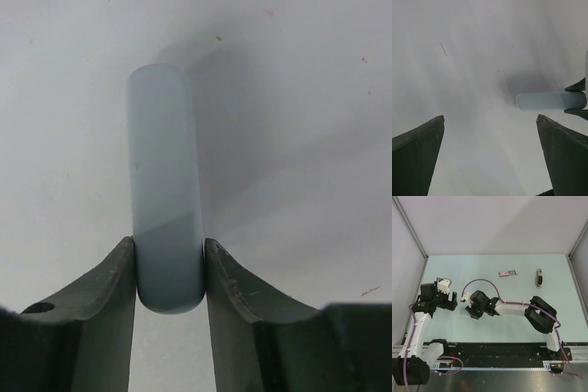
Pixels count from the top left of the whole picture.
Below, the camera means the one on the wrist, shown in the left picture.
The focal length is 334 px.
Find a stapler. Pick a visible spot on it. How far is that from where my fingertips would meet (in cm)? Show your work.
Where the fingertips would meet: pixel (171, 244), depth ≈ 14.9 cm
Stapler: pixel (165, 170), depth ≈ 13.5 cm
Forward = object depth - fingertip depth = 13.5 - 14.9 = -1.4 cm
Right of the fingertips ≈ -0.2 cm
Down from the fingertips ≈ -3.1 cm
Distance = √(forward² + right² + down²) = √((-1.4)² + (-0.2)² + (-3.1)²) = 3.4 cm
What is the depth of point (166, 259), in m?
0.134
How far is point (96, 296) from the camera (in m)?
0.082
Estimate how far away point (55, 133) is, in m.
0.183
